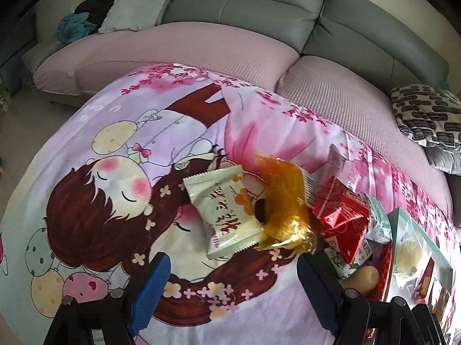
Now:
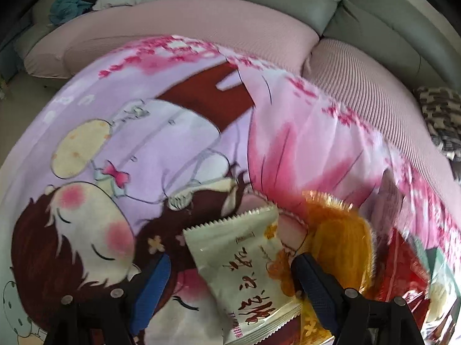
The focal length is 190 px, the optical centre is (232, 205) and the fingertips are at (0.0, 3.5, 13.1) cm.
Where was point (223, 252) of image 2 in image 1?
[207, 189]
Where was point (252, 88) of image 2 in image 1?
[229, 101]
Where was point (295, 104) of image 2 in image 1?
[260, 110]
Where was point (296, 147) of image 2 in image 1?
[258, 135]
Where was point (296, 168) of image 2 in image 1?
[258, 148]
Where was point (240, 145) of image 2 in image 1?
[219, 135]
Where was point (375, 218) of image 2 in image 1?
[322, 177]
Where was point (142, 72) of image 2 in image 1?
[153, 91]
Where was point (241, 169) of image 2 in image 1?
[220, 148]
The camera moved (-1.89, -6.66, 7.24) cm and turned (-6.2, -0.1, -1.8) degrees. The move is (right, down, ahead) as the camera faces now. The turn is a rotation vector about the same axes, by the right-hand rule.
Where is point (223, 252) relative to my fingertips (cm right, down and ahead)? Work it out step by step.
In image 1: (207, 189)
Lens distortion: small
With the camera's turn undone = (207, 189) rotated by (6.2, 0.1, 1.8) degrees = (208, 167)
Parallax in y = 167 - 252 = -85 px
Pixels from centre = 167 - 205 = -38 px
Depth = (focal length * move down - pixels from centre * move ahead) / parallax = (190 * (-6.66) - (-38) * 7.24) / (-85) = (-1265.4 - (-275.12)) / (-85) = -990.28 / (-85) = 11.7 cm
Right of the camera = (x - centre x) * depth / focal length = (223 - 232) * 11.7 / 190 = -0.6 cm
Down from the camera = (y - centre y) * depth / focal length = (252 - 205) * 11.7 / 190 = 2.9 cm
Offset = (right, down, depth) - fingertips = (-0.6, 2.9, 11.7) - (0.0, 3.5, 13.1) = (-0.6, -0.6, -1.4) cm
Is that point where the fingertips would close? yes
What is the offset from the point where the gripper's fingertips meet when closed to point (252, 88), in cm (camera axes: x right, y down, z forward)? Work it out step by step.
In image 1: (229, 101)
Lens distortion: too large to triangulate
Depth by eye ~ 17.6 cm
Right of the camera ~ 2.1 cm
Down from the camera ~ -12.6 cm
Offset = (right, down, depth) - fingertips = (2.1, -12.6, 17.6) - (0.0, 3.5, 13.1) = (2.1, -16.1, 4.5) cm
Is that point where the fingertips would close? no
